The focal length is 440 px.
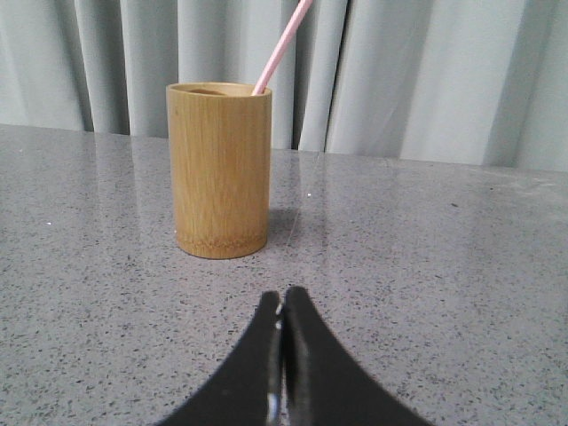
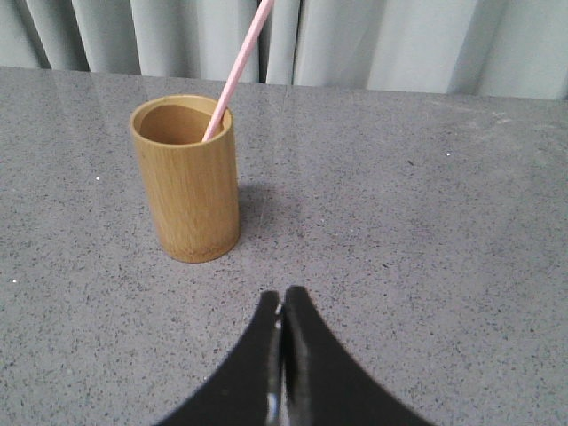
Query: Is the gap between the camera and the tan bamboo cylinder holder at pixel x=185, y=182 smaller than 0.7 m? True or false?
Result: true
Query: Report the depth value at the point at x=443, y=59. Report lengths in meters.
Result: roughly 0.640 m
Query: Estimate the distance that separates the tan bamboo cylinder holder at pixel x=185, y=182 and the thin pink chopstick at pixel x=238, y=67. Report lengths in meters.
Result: roughly 0.099 m
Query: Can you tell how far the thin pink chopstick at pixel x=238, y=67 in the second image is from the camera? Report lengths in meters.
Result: roughly 0.342 m
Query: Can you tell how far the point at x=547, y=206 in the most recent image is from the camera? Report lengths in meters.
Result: roughly 0.475 m
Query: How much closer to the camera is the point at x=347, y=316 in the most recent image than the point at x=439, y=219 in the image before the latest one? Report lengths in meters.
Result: 0.088 m
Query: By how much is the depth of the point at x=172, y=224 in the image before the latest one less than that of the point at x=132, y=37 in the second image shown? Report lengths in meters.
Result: 0.292 m
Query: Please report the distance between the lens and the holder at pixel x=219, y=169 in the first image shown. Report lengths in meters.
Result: roughly 0.317 m
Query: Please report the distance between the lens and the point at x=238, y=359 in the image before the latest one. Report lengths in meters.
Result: roughly 0.080 m
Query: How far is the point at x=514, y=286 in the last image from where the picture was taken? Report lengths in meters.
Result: roughly 0.391 m
